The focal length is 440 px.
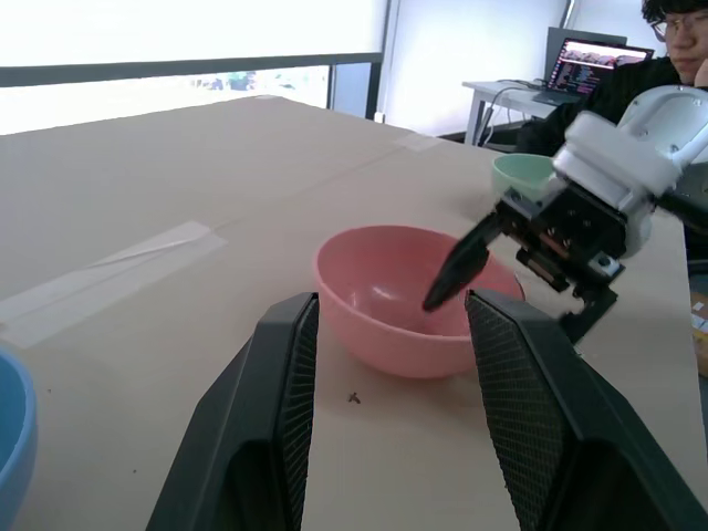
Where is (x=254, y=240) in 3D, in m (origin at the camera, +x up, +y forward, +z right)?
(0.025, 0.399, -0.090)

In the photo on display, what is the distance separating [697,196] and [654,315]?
0.176 meters

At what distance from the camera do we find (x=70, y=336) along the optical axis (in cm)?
27.6

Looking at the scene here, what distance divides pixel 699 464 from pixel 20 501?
31.5cm

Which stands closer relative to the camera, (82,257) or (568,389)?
(568,389)

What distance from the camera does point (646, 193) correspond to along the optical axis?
20.9cm

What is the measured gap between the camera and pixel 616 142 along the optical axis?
0.210m

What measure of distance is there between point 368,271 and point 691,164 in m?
0.198

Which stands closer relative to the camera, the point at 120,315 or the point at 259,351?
the point at 259,351

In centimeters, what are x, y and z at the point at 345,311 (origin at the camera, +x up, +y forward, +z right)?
(-2.4, 23.6, -0.4)

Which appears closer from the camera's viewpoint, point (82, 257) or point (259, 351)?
point (259, 351)

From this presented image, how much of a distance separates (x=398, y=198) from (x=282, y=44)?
81.9cm

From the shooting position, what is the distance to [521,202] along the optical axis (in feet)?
0.800

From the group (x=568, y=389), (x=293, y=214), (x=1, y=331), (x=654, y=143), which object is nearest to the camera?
(x=568, y=389)

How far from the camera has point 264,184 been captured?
51.8 cm

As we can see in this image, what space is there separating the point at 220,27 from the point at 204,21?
42 millimetres

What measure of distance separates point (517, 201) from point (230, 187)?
0.349m

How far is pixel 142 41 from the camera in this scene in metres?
0.858

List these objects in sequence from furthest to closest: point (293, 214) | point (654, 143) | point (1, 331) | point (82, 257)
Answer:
point (293, 214), point (82, 257), point (1, 331), point (654, 143)

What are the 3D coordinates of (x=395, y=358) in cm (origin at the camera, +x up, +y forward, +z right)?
(-5.0, 23.8, 2.3)

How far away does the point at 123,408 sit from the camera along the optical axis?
231mm

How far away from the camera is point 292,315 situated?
0.271 feet

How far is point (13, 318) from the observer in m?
0.285
